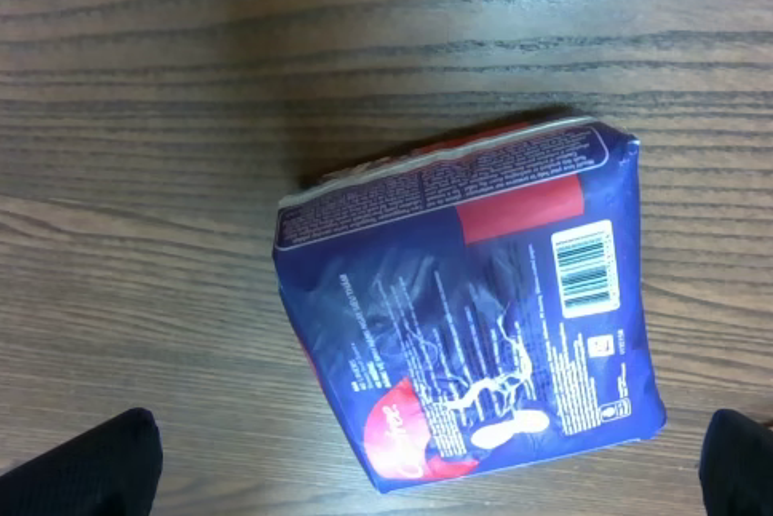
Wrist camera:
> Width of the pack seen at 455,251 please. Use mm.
Just about 115 mm.
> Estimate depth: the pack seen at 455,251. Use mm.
Depth: 160 mm.
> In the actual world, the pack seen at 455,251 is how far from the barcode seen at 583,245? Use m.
It's about 0.039 m.
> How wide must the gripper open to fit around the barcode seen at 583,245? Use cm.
1.9 cm or so.
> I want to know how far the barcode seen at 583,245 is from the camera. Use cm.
I'd say 16.0 cm.
